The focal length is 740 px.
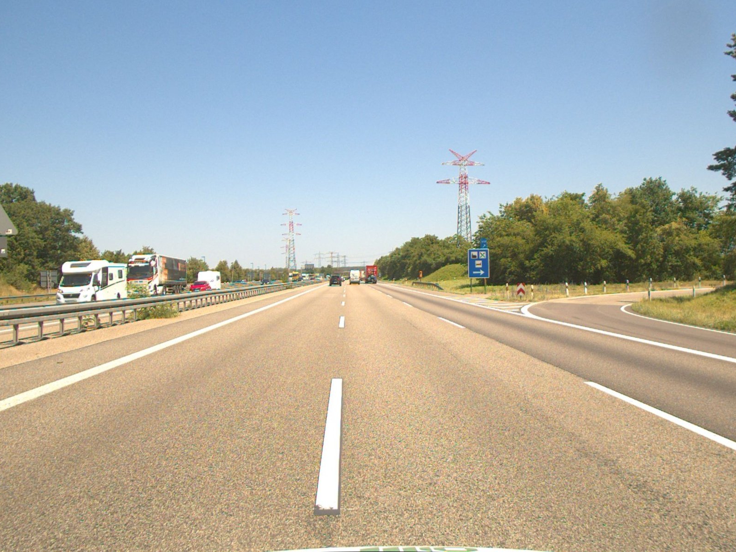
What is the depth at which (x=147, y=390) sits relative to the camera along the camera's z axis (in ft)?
31.9

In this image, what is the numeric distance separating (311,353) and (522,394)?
5843 millimetres

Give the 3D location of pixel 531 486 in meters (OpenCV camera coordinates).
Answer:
(1.20, 1.48, 5.46)

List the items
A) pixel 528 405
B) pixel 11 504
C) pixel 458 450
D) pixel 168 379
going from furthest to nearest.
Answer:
pixel 168 379
pixel 528 405
pixel 458 450
pixel 11 504

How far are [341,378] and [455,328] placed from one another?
11332 millimetres

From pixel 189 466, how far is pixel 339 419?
96.9 inches

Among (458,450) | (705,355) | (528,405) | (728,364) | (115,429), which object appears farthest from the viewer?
(705,355)

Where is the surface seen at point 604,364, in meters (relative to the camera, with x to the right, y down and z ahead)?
(4.20, 1.50, 13.13)

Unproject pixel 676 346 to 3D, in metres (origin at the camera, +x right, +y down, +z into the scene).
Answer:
(7.19, 1.56, 17.20)

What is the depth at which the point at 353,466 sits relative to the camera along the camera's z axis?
5.98 metres

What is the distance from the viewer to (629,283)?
6734cm

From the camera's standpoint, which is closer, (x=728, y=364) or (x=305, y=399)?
(x=305, y=399)

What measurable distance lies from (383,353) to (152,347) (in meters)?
4.80

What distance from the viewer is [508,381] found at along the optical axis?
432 inches

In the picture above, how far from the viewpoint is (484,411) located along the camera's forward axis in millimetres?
8441

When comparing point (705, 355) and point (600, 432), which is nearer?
point (600, 432)

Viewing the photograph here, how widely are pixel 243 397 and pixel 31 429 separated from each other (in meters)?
2.66

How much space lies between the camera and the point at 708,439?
708 cm

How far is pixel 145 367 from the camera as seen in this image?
12333mm

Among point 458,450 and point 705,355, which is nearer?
point 458,450

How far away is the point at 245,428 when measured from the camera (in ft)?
24.3

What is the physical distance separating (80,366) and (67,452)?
619 cm

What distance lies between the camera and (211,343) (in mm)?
16536
